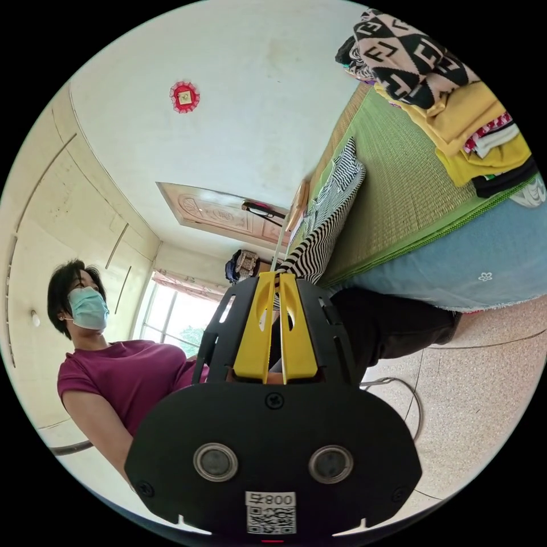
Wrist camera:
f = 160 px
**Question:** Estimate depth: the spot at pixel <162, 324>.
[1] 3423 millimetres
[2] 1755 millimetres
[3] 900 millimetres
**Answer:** [1] 3423 millimetres

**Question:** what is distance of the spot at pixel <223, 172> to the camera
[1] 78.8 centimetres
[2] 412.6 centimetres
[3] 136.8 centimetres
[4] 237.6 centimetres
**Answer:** [3] 136.8 centimetres

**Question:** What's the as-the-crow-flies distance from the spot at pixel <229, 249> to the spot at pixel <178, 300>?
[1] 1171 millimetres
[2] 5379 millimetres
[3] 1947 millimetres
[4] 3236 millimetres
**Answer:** [3] 1947 millimetres

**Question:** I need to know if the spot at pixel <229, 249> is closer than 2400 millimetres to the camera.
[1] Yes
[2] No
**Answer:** [2] No

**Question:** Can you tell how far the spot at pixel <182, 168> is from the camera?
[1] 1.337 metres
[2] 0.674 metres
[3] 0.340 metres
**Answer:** [1] 1.337 metres

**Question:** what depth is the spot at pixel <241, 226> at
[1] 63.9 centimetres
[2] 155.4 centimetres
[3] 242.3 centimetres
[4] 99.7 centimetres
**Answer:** [3] 242.3 centimetres

